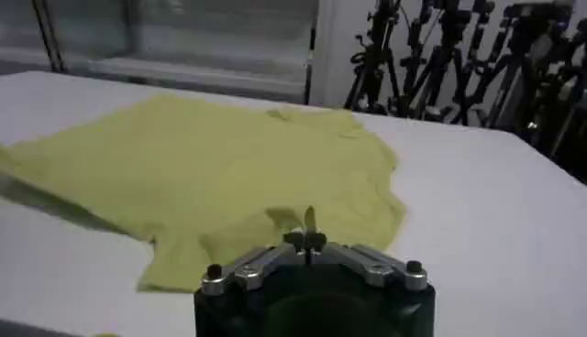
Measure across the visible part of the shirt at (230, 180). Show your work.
Actual size ≈ 44.5 cm
Opposite edges: (81, 214), (388, 146)
Apparent size = √((388 − 81)² + (214 − 146)²) = 314 px
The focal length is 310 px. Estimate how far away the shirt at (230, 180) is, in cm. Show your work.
Distance = focal length × actual size ÷ apparent size = 310 × 44.5 ÷ 314 = 43.9 cm
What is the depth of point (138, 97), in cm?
66.1
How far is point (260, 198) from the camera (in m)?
0.361
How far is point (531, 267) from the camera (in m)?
0.297
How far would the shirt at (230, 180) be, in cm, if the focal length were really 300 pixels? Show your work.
Distance = focal length × actual size ÷ apparent size = 300 × 44.5 ÷ 314 = 42.5 cm
